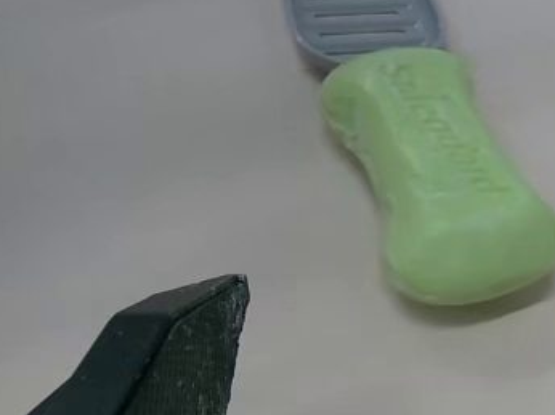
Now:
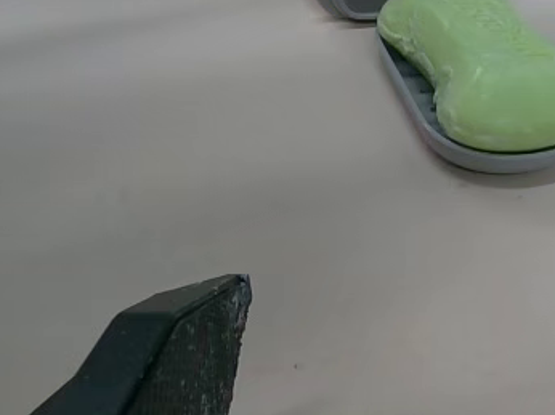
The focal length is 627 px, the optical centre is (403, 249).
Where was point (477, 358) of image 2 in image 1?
[292, 229]
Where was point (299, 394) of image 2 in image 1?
[140, 245]
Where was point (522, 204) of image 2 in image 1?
hidden
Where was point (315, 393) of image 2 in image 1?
[154, 245]
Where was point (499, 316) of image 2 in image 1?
[322, 199]
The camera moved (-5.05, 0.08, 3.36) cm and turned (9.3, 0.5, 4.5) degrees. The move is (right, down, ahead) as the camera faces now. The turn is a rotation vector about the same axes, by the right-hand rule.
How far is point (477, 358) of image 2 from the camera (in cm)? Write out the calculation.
In image 1: (292, 229)
Lens distortion: small
Without the rotation = (292, 229) rotated by (-9.3, -0.5, -4.5) degrees = (288, 340)
Disparity in x = 288 - 477 = -189 px
Pixels from centre = 288 - 403 = -115 px
Depth = (focal length * move right - pixels from centre * move ahead) / disparity = (627 * (-5.05) - (-115) * 3.36) / (-189) = (-3166.35 - (-386.4)) / (-189) = -2779.95 / (-189) = 14.7 cm
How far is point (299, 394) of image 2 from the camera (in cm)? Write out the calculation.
In image 1: (140, 245)
Lens distortion: small
Without the rotation = (140, 245) rotated by (-9.3, -0.5, -4.5) degrees = (134, 369)
Disparity in x = 134 - 299 = -165 px
Pixels from centre = 134 - 403 = -269 px
Depth = (focal length * move right - pixels from centre * move ahead) / disparity = (627 * (-5.05) - (-269) * 3.36) / (-165) = (-3166.35 - (-903.84)) / (-165) = -2262.51 / (-165) = 13.7 cm
